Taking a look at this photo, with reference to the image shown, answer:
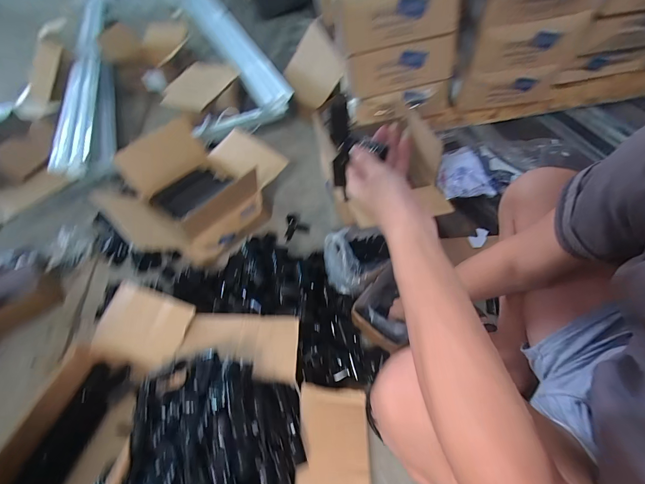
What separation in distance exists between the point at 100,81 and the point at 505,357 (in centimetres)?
191.9

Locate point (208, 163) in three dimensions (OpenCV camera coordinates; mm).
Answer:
(-395, -274, 1044)

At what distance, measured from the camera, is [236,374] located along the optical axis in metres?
0.54

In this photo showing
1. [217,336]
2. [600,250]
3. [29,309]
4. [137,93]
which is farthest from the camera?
[137,93]

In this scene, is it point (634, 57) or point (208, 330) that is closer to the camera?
point (208, 330)

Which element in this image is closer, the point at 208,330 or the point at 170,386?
the point at 170,386

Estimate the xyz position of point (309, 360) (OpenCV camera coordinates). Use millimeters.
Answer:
(-28, 264, 667)

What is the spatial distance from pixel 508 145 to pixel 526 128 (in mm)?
337

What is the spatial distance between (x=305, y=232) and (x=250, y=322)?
38.7cm

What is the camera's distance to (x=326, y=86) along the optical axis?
49.47 inches

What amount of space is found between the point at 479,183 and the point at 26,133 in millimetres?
1710

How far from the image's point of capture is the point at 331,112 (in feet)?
4.08

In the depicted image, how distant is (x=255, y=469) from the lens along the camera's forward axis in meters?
0.47

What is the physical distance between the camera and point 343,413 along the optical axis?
0.58 m

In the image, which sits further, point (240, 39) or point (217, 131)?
point (240, 39)

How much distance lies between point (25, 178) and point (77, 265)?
2.127 feet

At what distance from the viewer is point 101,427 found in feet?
2.20

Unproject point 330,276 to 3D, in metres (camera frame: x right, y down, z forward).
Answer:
(0.023, 0.096, 0.841)

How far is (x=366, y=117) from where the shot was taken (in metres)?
1.02

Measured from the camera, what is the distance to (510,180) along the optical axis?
0.93 m

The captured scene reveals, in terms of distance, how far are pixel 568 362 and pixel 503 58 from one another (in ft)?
2.91

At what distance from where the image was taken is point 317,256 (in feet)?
2.90

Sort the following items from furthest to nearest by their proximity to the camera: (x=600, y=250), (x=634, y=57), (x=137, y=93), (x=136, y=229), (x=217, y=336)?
(x=137, y=93) → (x=634, y=57) → (x=136, y=229) → (x=217, y=336) → (x=600, y=250)
